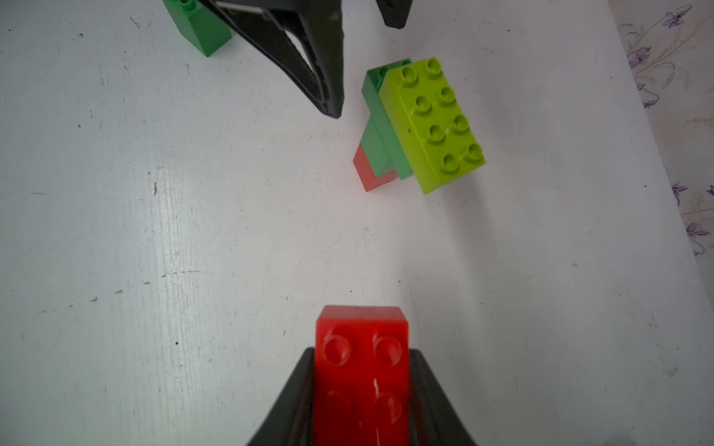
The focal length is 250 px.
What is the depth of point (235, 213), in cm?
21.6
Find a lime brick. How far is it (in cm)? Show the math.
Pixel: (430, 123)
Edges: (402, 66), (455, 177)
Span in the image = √((455 - 402)² + (177 - 66)²) = 123 px
Real span ≈ 6.2 cm
Depth = focal length × real span / span in the image = 250 × 6.2 / 123 = 12.6 cm
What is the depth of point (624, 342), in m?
0.28
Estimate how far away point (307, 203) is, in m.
0.23
